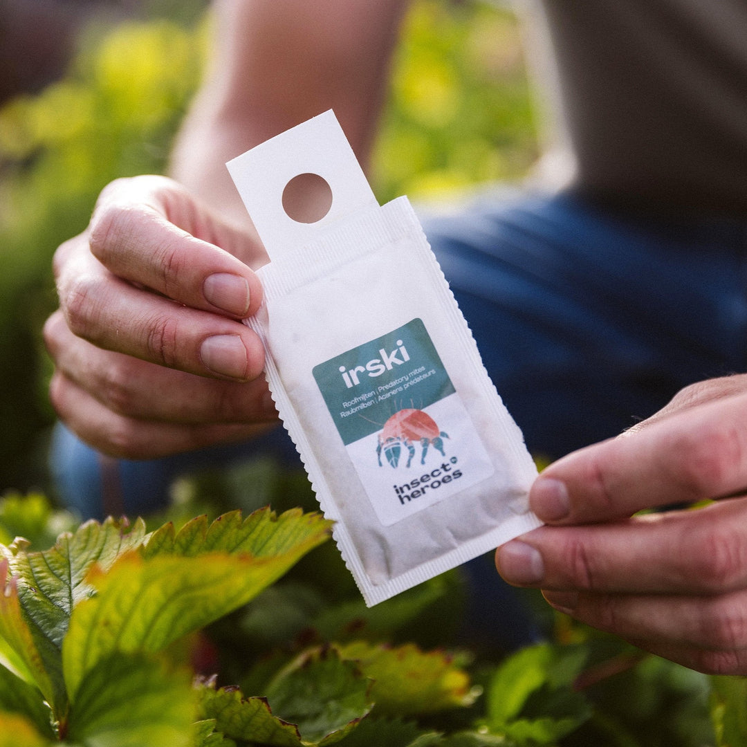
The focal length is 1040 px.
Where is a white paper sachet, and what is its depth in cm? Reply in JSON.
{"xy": [377, 373], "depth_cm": 31.8}
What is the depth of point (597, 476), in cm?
28.9
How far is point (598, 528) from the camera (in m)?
0.298
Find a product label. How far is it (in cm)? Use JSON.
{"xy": [402, 422], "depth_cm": 31.7}
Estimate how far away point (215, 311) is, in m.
0.316
